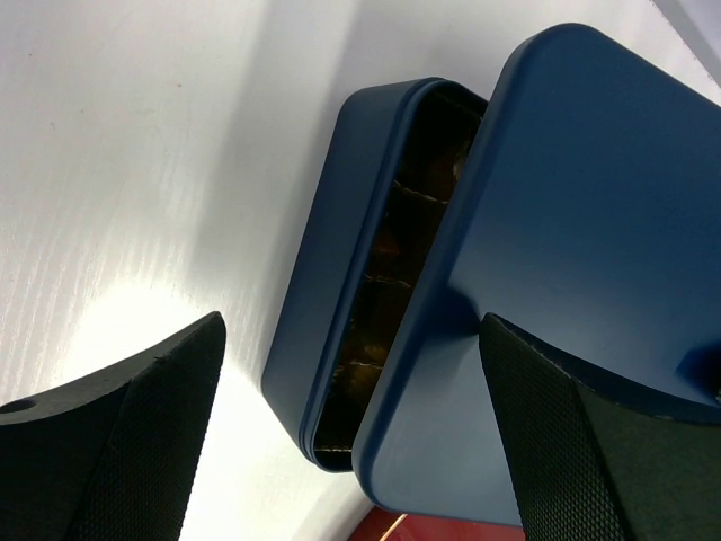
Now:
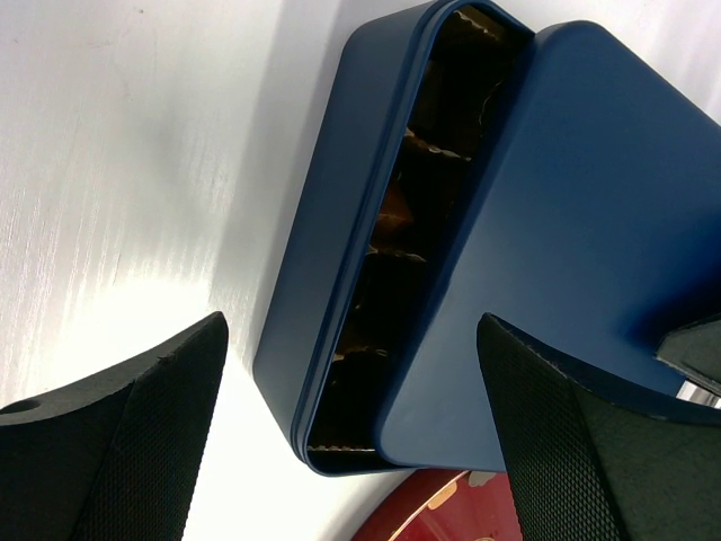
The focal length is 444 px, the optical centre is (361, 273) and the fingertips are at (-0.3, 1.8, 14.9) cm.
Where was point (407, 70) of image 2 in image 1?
[394, 136]
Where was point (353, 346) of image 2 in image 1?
[353, 360]
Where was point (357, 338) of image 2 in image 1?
[356, 354]
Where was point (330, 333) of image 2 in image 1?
[333, 347]
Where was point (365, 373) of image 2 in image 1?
[364, 383]
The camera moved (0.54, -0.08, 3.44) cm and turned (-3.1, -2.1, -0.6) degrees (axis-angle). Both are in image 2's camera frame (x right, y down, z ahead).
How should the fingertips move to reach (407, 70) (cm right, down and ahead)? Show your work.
Match in image 1: (394, 136)
Lens distortion: small
With the camera's turn undone = (394, 136) rotated by (3.1, 2.1, 0.6) degrees = (413, 109)
Disparity in y = 109 - 70 = 39 px
Pixels from centre = 109 - 273 = -164 px
Depth = (focal length × move down - pixels from centre × move ahead) / disparity = (444 × (-0.08) - (-164) × 3.44) / 39 = (-35.52 - (-564.16)) / 39 = 528.64 / 39 = 13.6 cm
Right of the camera = (x - centre x) × depth / focal length = (407 - 361) × 13.6 / 444 = 1.4 cm
Down from the camera = (y - centre y) × depth / focal length = (70 - 273) × 13.6 / 444 = -6.2 cm
From the fingertips = (right, down, depth) - fingertips = (1.4, -6.2, 13.6) - (-0.3, 1.8, 14.9) = (1.7, -8.0, -1.3) cm
Would the fingertips close on that exact spot? no
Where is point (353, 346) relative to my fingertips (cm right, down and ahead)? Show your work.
Match in image 1: (353, 360)
Lens distortion: small, but there's too little parallax to triangulate reliably
Depth ≈ 17.3 cm
Right of the camera = (x - centre x) × depth / focal length = (353 - 361) × 17.3 / 444 = -0.3 cm
Down from the camera = (y - centre y) × depth / focal length = (346 - 273) × 17.3 / 444 = 2.8 cm
From the fingertips = (right, down, depth) - fingertips = (-0.3, 2.8, 17.3) - (-0.3, 1.8, 14.9) = (0.0, 1.0, 2.4) cm
Would the fingertips close on that exact spot? no
